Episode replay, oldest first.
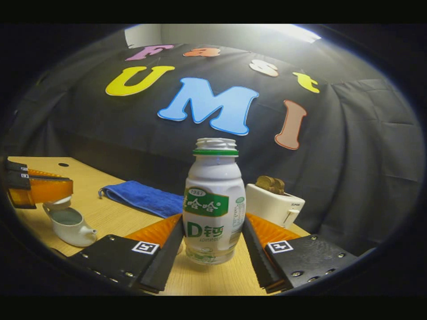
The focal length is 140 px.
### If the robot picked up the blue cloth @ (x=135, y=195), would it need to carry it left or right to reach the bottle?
Right

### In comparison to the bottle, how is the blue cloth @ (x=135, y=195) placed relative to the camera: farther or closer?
Farther

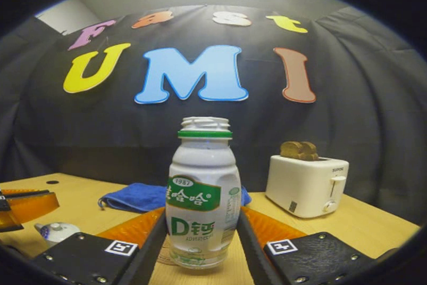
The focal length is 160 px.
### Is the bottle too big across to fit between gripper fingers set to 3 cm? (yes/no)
Yes

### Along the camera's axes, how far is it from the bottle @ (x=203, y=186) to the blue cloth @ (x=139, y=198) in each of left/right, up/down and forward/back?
Left: 12.2 cm, down: 8.5 cm, forward: 23.4 cm

